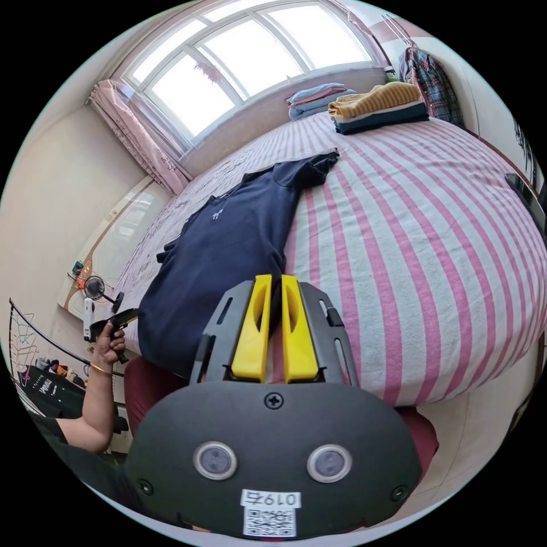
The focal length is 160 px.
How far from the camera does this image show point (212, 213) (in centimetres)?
46.8

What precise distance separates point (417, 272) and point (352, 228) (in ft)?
0.306

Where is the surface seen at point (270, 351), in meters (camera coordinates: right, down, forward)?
(-0.004, 0.072, 0.149)

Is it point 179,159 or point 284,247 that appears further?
point 179,159

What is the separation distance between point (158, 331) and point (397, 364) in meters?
0.402

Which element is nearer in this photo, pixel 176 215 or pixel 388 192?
pixel 388 192

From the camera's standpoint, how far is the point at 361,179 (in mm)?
212

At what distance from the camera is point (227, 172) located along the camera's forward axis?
79.7cm

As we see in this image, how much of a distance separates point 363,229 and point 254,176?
429 mm

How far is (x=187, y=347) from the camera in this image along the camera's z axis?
215mm

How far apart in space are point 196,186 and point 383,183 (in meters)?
1.509

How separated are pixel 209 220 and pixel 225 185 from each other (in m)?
0.306

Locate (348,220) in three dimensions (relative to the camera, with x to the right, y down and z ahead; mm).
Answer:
(95, -75, 187)

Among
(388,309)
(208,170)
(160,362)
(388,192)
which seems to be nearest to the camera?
(388,309)

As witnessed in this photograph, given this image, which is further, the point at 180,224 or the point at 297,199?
the point at 180,224

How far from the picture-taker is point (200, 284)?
282mm

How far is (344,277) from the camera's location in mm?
151

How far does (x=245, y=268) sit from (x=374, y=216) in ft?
0.621

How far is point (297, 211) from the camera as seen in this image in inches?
10.18

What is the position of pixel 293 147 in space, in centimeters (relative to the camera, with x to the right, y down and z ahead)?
(7.1, -49.6, 48.8)

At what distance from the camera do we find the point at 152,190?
58.16 inches

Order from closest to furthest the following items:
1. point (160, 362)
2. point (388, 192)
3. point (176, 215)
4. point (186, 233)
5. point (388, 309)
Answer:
point (388, 309), point (388, 192), point (160, 362), point (186, 233), point (176, 215)

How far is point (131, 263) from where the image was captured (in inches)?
43.05
